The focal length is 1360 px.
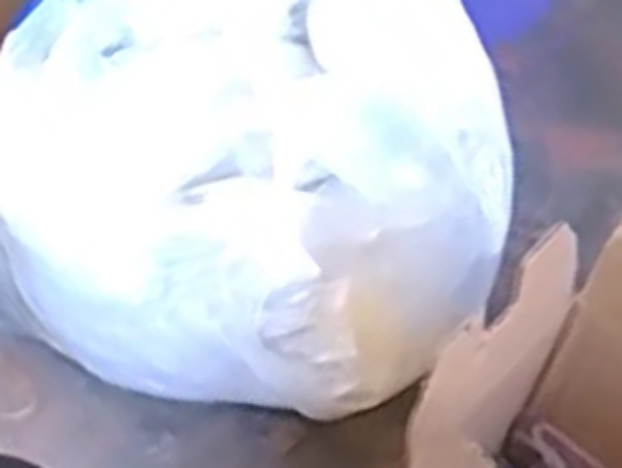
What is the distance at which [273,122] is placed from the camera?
76.0 cm

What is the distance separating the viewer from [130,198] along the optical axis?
0.717m

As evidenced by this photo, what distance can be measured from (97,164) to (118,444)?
0.153 m

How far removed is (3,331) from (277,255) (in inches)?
7.90

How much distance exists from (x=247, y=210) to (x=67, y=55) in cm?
15.3

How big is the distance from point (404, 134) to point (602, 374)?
172 millimetres

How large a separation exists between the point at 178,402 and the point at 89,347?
0.067 m

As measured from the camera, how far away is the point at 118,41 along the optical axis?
0.762m

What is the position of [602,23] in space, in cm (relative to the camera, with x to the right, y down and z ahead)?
(21.0, -15.2, 98.8)

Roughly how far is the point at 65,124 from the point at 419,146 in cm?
19.3

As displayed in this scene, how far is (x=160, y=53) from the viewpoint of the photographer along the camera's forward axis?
2.513ft

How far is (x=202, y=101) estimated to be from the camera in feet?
2.493

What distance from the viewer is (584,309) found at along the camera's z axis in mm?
637

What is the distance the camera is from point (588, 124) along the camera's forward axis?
0.931 m

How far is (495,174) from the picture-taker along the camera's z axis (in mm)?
787

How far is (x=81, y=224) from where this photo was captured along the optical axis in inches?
27.51

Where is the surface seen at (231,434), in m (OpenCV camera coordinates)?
(-0.044, 0.109, 0.747)

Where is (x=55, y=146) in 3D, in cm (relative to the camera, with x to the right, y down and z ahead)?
(-13.7, -4.7, 71.9)

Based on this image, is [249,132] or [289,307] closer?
[289,307]
